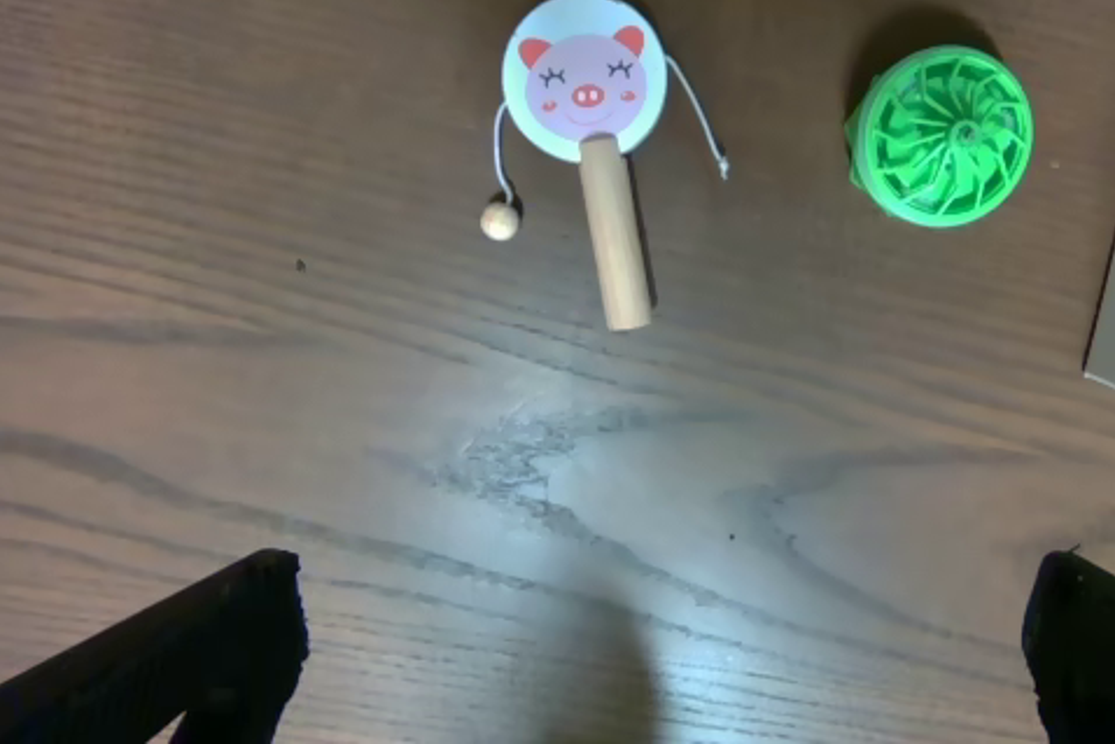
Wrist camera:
For someone opposite the camera, to bring the ball closer to the pig-face rattle drum, should I say move it to your left or right?
Answer: Right
With x increasing to the right across the image, is the x-coordinate of the pig-face rattle drum less than that of the ball?
Answer: Yes
